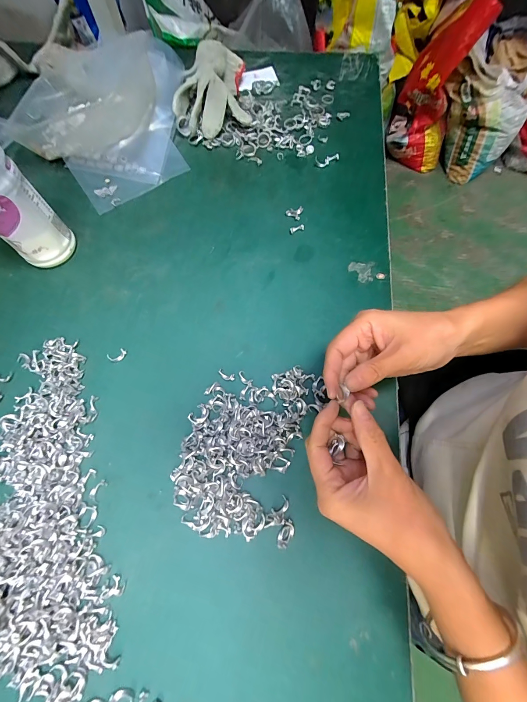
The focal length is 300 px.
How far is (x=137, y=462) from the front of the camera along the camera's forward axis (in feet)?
1.008

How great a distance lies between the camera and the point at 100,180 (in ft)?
1.441

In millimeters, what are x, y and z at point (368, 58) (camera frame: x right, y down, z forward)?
(186, -518, 533)

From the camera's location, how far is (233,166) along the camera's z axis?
0.457m

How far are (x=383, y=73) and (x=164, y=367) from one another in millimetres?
1571

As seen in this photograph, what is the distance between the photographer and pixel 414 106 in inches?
50.86

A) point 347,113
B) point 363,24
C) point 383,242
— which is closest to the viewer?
point 383,242

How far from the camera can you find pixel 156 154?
1.485 ft

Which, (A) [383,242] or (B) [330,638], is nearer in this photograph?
(B) [330,638]

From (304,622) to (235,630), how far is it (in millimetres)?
60

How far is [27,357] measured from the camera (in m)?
0.345

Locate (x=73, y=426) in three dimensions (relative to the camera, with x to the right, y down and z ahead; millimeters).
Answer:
(-197, 79, 314)

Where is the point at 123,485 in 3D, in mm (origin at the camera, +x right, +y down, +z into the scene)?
(-139, 134, 300)

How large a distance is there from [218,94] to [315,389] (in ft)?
1.519

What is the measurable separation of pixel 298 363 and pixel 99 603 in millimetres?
286

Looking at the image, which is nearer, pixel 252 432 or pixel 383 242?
pixel 252 432

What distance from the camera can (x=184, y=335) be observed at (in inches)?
14.06

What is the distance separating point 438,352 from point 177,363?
25.8 centimetres

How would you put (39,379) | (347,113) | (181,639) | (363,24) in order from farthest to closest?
(363,24)
(347,113)
(39,379)
(181,639)

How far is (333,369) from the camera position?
0.240 m

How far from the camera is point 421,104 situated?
1264 millimetres

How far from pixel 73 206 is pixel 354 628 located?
0.588 meters

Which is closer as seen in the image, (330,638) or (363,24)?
(330,638)
